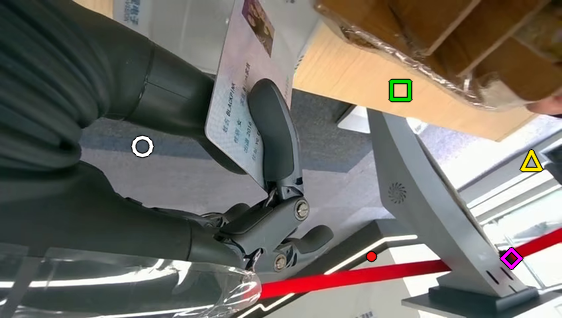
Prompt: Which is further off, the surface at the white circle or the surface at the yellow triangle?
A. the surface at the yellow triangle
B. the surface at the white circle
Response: A. the surface at the yellow triangle

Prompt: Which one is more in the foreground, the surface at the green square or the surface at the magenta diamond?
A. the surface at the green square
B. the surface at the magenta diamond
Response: A. the surface at the green square

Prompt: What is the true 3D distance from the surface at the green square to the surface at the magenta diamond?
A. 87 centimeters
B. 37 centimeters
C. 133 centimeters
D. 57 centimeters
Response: C. 133 centimeters

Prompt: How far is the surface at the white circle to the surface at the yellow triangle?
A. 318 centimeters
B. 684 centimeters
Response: A. 318 centimeters

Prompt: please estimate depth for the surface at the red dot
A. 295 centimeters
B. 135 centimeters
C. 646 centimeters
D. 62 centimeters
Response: A. 295 centimeters

